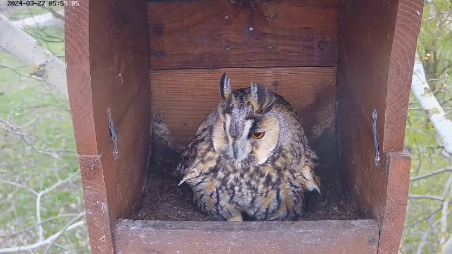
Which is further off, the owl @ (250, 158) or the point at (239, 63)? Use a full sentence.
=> Comparing how far the owl @ (250, 158) and the point at (239, 63) are from the camera, the farther is the point at (239, 63).
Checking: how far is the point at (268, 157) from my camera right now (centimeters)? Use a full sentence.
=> The camera is separated from the point at (268, 157) by 92.5 cm.
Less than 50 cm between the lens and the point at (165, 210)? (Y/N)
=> N
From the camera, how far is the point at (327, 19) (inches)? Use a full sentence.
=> Relative to the camera, the point at (327, 19) sits at a depth of 40.1 in.
